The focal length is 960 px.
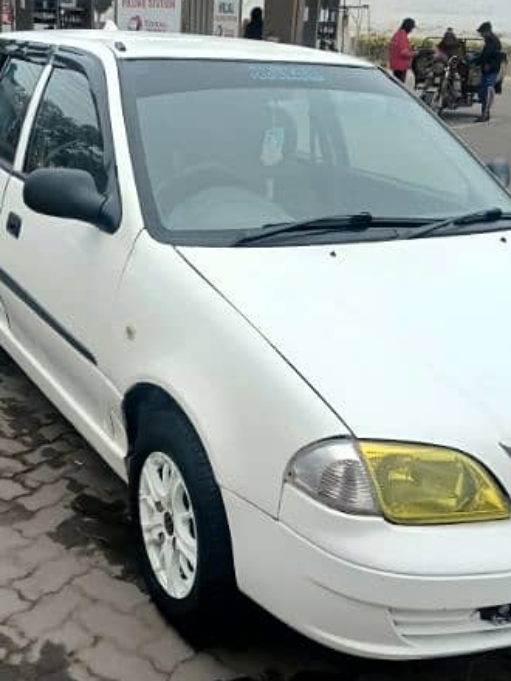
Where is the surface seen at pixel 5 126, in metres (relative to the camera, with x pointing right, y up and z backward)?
(-1.14, 0.97, -4.34)

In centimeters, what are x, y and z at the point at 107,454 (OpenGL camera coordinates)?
(-51, -40, -330)

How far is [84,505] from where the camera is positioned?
3.68 metres

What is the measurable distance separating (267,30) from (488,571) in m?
14.5

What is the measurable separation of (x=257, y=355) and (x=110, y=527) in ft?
4.40

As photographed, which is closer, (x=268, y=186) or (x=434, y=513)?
(x=434, y=513)

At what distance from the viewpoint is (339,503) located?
233 cm

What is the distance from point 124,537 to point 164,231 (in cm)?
117

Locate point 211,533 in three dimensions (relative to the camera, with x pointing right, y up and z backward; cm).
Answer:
(-12, -53, -262)

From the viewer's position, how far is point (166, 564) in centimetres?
294

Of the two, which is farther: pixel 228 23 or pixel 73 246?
pixel 228 23

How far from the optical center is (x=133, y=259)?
3055 mm

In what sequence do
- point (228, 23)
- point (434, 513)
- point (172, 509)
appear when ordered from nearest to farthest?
1. point (434, 513)
2. point (172, 509)
3. point (228, 23)

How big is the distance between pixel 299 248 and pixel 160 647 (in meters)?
1.31

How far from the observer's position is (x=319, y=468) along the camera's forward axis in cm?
234

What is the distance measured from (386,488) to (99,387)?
1292 mm

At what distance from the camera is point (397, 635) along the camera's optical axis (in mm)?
2357

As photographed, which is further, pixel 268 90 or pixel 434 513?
pixel 268 90

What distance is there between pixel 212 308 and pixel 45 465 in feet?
5.22

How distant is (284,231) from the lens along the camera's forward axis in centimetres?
316

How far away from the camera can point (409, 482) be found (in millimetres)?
2340

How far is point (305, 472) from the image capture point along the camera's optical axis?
2.36 m

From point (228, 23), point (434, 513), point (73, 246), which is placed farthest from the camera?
point (228, 23)
